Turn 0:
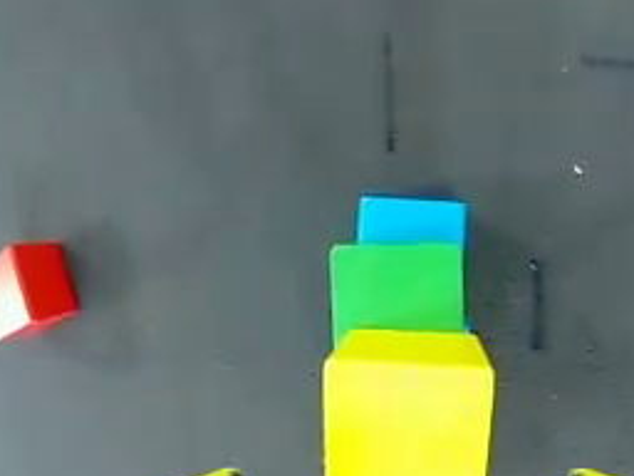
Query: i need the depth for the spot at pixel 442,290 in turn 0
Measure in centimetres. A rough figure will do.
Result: Roughly 11 cm from the viewpoint.
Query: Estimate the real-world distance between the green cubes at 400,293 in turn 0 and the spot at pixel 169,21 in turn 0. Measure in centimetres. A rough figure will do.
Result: About 15 cm apart.
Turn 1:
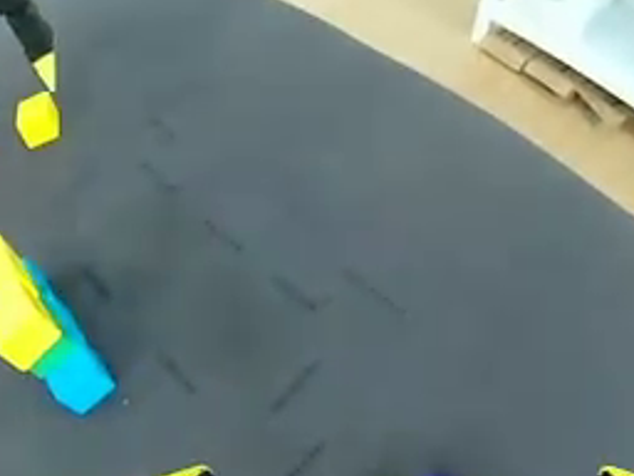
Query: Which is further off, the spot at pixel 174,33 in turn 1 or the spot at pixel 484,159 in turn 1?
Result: The spot at pixel 174,33 in turn 1 is farther.
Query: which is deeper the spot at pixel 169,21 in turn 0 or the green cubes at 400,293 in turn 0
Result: The spot at pixel 169,21 in turn 0 is the farther one.
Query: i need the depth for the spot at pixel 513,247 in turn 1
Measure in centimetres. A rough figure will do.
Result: Looks like 33 cm.
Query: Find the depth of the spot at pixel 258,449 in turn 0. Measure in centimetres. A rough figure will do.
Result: The camera is 19 cm from the spot at pixel 258,449 in turn 0.
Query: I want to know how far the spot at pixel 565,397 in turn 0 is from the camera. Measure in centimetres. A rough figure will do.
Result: 16 cm or so.
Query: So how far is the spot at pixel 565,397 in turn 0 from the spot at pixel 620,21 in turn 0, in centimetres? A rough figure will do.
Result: My estimate is 14 cm.
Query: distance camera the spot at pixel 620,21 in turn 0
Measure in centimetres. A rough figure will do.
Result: Approximately 16 cm.
